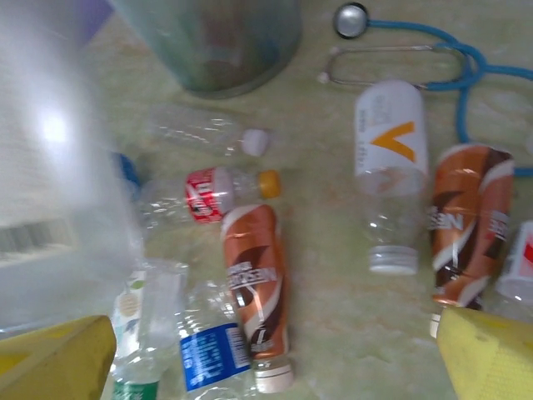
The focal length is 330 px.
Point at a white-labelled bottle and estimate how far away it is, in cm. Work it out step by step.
Pixel: (391, 142)
Edge pixels: (356, 177), (427, 177)
Size in pixels = 427 - 356 = 71 px
Actual size ≈ 6.3 cm
Depth = focal length · actual size / size in pixels = 330 · 6.3 / 71 = 29.3 cm
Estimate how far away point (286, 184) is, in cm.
38.1
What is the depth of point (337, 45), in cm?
44.7
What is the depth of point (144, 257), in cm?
39.3
